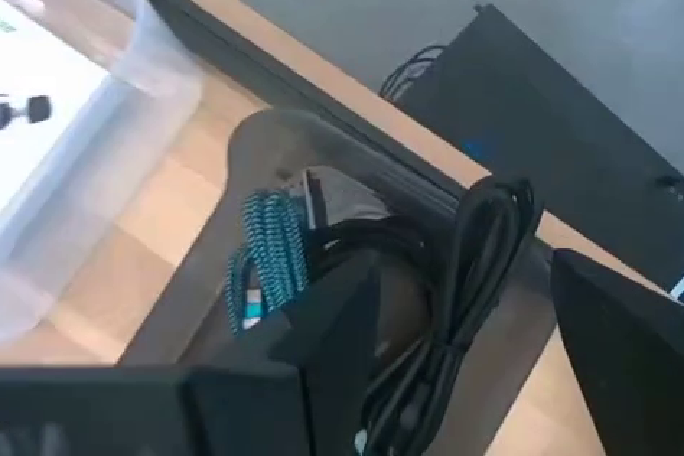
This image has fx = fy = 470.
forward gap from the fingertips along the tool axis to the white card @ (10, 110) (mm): 129
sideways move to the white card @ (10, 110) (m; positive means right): -0.20
